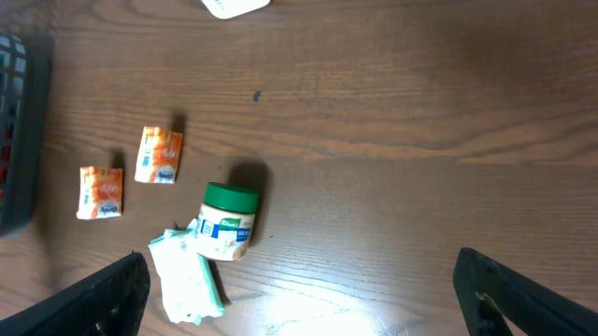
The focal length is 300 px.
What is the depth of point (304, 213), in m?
0.388
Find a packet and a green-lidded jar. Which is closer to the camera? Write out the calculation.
Packet: at (159, 155), depth ≈ 40.5 cm
Green-lidded jar: at (231, 201), depth ≈ 35.0 cm
Depths: 35.0 < 40.5
Closer: green-lidded jar
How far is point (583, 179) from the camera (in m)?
0.307
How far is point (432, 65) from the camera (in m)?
0.357
